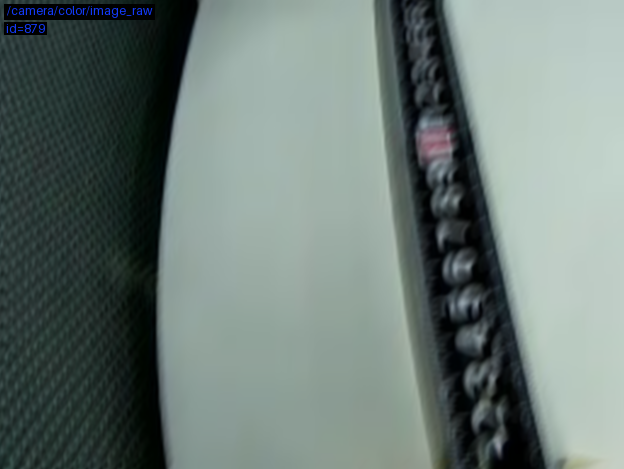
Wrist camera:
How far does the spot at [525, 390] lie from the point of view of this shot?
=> The distance between the camera and the spot at [525, 390] comes out to 11.5 cm.
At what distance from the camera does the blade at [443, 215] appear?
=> The blade at [443, 215] sits 14.4 cm from the camera.
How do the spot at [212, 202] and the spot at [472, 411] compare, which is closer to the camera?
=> The spot at [212, 202] and the spot at [472, 411] differ in depth, and the closer of them is the spot at [472, 411].
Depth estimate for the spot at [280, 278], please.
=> The depth of the spot at [280, 278] is 16.4 cm.
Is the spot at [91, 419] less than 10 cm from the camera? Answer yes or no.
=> no
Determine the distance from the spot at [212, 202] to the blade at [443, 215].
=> The Euclidean distance from the spot at [212, 202] to the blade at [443, 215] measures 8.5 cm.
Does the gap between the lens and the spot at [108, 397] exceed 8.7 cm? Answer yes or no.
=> yes
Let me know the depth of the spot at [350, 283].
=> In this image, the depth of the spot at [350, 283] is roughly 15.5 cm.
